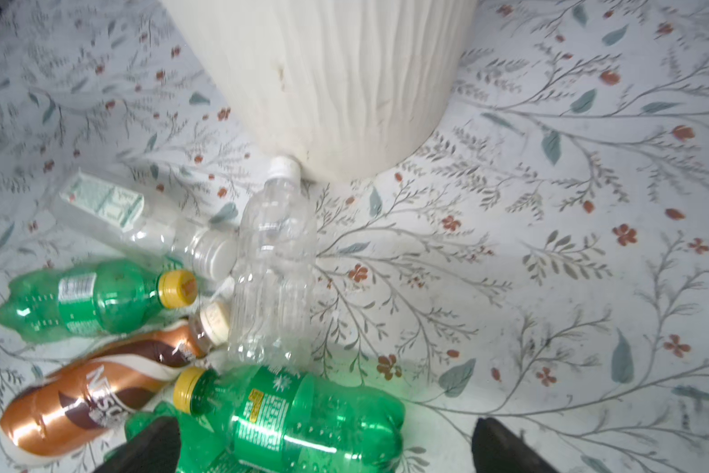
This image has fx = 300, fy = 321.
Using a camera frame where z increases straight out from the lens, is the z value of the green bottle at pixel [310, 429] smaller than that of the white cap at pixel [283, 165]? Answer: yes
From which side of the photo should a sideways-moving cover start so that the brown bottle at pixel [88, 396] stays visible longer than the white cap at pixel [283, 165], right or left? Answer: right
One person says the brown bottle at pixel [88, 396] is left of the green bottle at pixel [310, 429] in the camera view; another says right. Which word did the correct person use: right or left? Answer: left
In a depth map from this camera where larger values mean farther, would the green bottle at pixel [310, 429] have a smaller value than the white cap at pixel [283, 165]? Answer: yes
